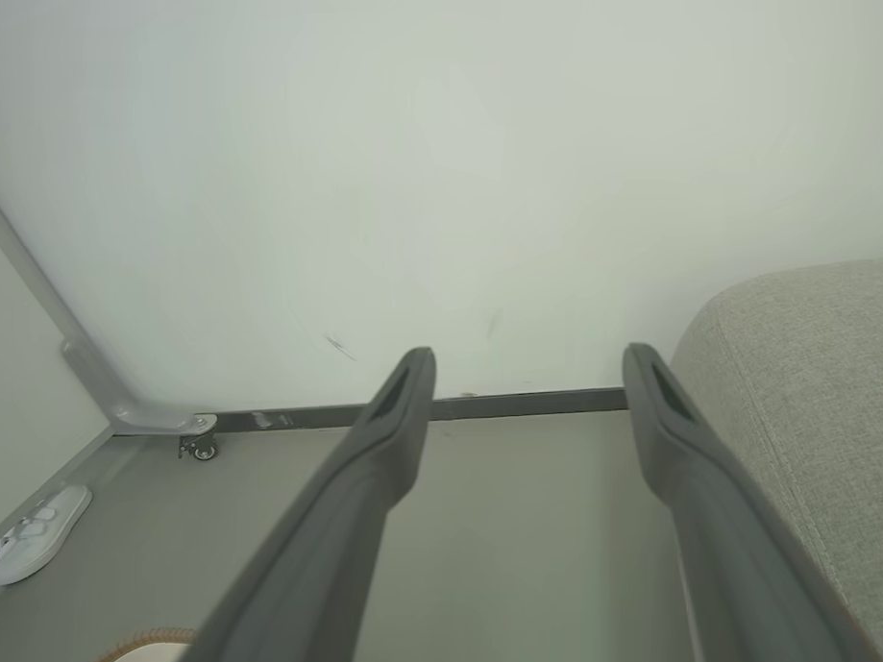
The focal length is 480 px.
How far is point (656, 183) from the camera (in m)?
0.559
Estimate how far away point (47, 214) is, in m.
0.670
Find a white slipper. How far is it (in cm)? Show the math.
Pixel: (37, 532)
Edge pixels: (23, 517), (55, 553)
Span in the image = √((55 − 23)² + (553 − 517)²) = 48 px
True span ≈ 7.3 cm
Depth = focal length × true span / span in the image = 480 × 7.3 / 48 = 73.0 cm
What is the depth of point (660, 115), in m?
0.515
